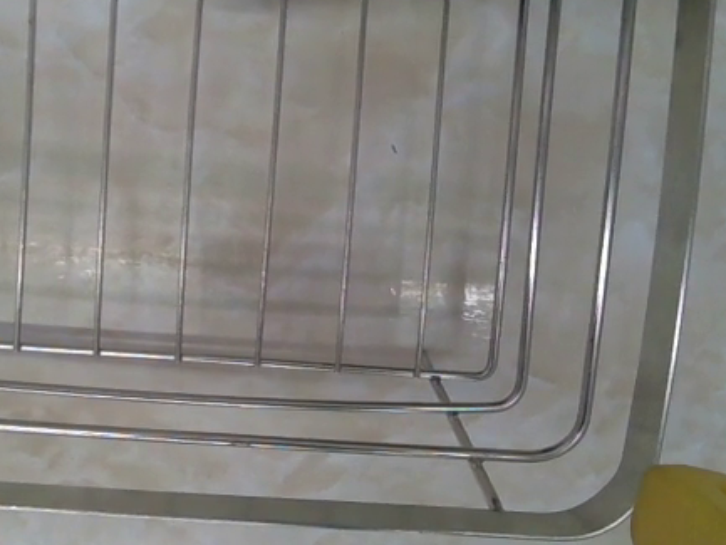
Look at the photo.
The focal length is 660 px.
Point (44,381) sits 260 millimetres from the camera.
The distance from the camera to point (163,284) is 262 millimetres.
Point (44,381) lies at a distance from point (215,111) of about 130 millimetres.
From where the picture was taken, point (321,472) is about 277 millimetres away.
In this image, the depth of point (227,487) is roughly 273 millimetres.
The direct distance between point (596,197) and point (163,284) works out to 181 millimetres.
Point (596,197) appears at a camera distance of 279 millimetres.
